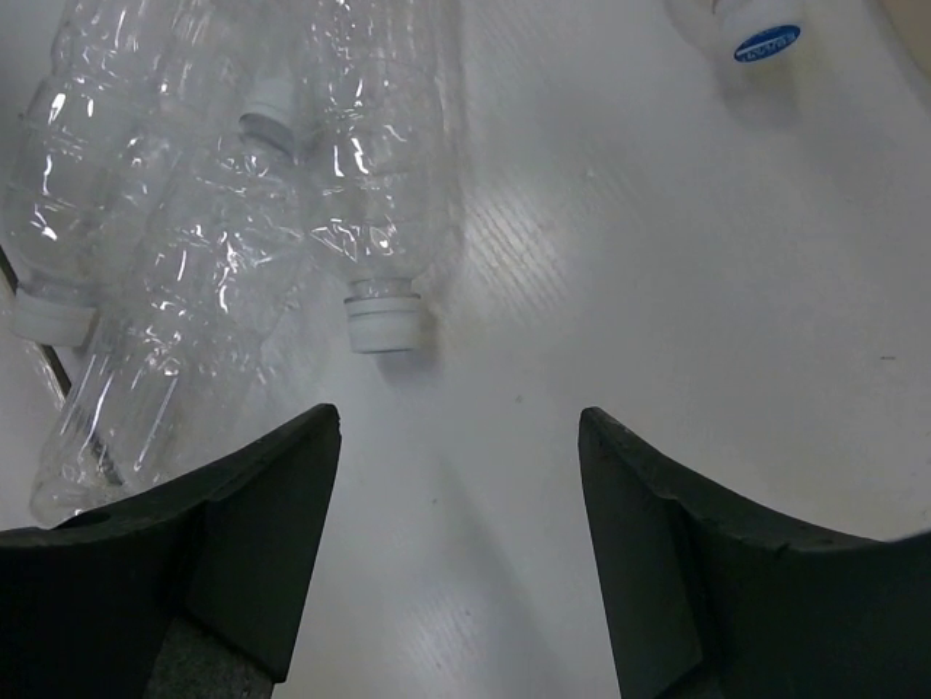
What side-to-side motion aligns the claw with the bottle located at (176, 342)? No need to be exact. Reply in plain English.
The TCP must translate sideways to align with the bottle located at (176, 342), by 14 cm to the left.
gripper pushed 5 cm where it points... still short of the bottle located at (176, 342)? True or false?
true
